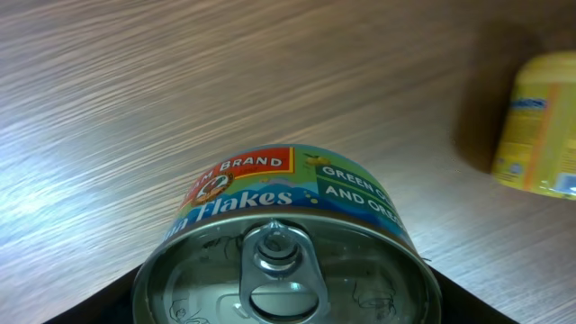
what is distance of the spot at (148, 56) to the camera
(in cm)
roughly 18.8 cm
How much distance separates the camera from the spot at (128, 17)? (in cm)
roughly 18.2 cm
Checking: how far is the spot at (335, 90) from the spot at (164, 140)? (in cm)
roughly 12.5 cm
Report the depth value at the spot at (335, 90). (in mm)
roughly 210 mm
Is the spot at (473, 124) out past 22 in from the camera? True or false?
false
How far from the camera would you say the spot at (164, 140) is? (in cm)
roughly 19.9 cm
